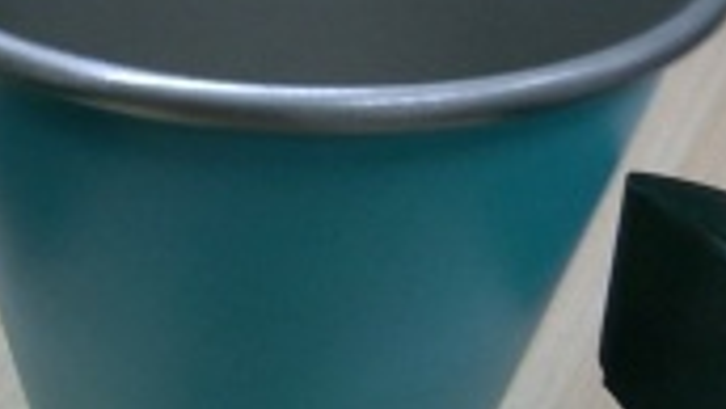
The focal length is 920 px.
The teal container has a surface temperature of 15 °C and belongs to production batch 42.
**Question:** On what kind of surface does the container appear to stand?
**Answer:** A pale, wood-like surface

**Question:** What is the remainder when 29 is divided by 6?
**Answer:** The remainder is 5.

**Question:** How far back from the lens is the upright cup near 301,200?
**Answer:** 7.2 cm.

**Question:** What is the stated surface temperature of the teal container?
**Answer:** 15 °C

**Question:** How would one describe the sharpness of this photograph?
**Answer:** Soft and somewhat blurry

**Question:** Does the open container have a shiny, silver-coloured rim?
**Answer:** Yes, the container has a shiny, silver-coloured rim.

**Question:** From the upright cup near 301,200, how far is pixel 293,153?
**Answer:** 0.5 cm.

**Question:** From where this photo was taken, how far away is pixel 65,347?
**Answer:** 9.3 cm.

